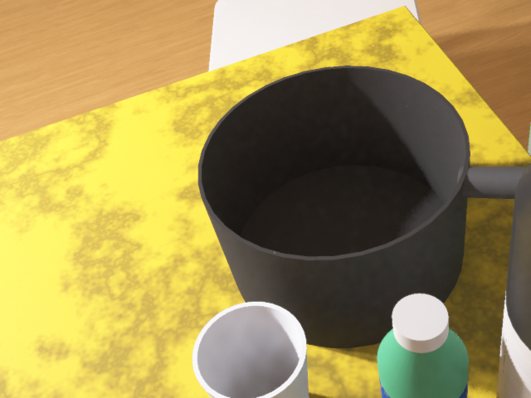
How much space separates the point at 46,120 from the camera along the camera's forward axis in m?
2.278

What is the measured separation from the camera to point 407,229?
2.068 ft

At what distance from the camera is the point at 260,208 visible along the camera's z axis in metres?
0.676

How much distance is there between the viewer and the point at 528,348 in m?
0.374

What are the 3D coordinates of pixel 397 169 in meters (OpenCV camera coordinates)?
(0.118, -0.027, 0.674)

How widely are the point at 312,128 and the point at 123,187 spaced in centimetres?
20.2

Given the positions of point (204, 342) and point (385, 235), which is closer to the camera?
point (204, 342)

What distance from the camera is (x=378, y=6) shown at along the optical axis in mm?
1573

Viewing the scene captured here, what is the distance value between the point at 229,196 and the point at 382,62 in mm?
264

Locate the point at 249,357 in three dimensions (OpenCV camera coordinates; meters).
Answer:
(-0.011, 0.112, 0.528)

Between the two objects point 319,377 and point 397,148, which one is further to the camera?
point 397,148

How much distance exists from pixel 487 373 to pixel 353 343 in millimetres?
98

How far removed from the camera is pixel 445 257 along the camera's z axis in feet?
1.759

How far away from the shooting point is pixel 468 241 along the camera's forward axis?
2.019 feet

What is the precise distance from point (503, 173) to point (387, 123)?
0.157m

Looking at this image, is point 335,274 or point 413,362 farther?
point 335,274

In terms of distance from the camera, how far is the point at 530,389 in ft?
1.301
